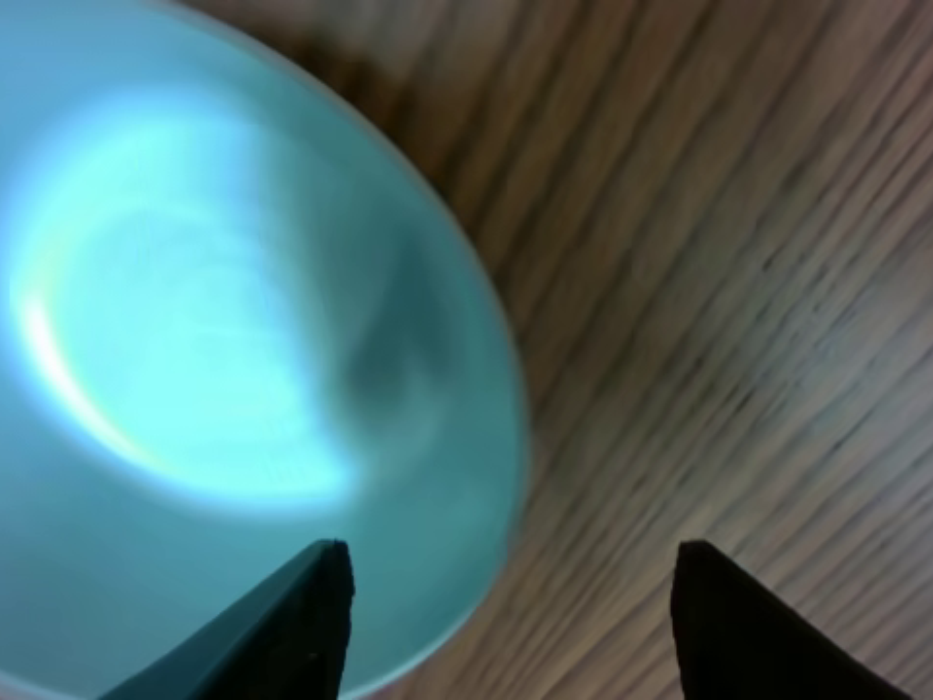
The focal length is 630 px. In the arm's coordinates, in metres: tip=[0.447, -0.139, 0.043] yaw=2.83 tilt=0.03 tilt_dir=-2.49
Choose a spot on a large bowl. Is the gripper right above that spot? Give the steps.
Large bowl: at (203, 372)
Where the gripper would land: (498, 431)
Gap right in the image ~ -0.063 m
Gap up in the image ~ 0.011 m
Image right, in the arm's axes = (cos(yaw), sin(yaw)) = (cos(2.83), sin(2.83)) = (-0.952, 0.307)
Image up, in the arm's axes = (-sin(yaw), cos(yaw)) = (-0.307, -0.952)
Move = gap right * image right + gap up * image up = -0.063 * (-0.952, 0.307) + 0.011 * (-0.307, -0.952) = (0.057, -0.030) m
Goal = tip + move = (0.447, -0.139) + (0.057, -0.030) = (0.504, -0.169) m
Length of the move = sqrt(0.057**2 + (-0.030)**2) = 0.064 m
Lined up (within 0.02 m)? 0.064 >= 0.02, so no
